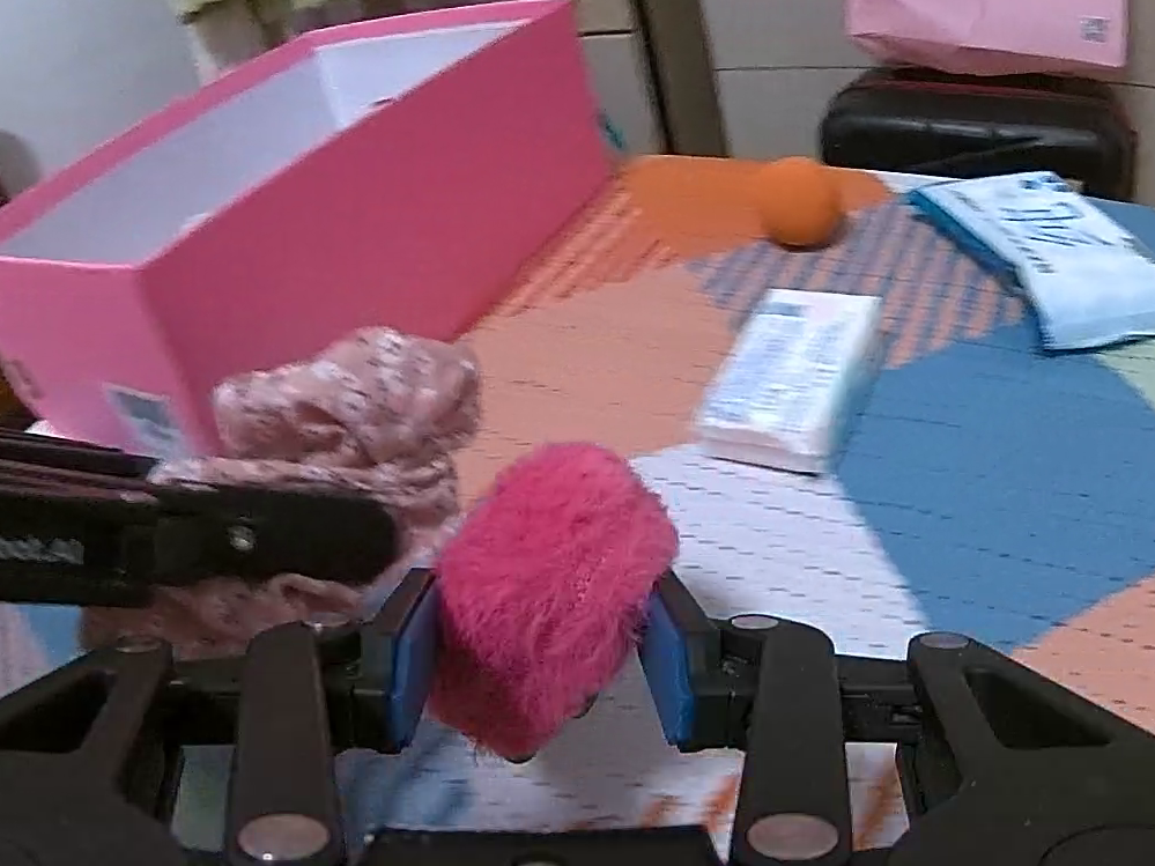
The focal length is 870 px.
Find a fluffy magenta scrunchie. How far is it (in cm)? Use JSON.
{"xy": [552, 589], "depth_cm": 13.2}
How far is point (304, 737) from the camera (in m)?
0.073
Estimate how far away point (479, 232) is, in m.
0.380
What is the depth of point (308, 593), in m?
0.157
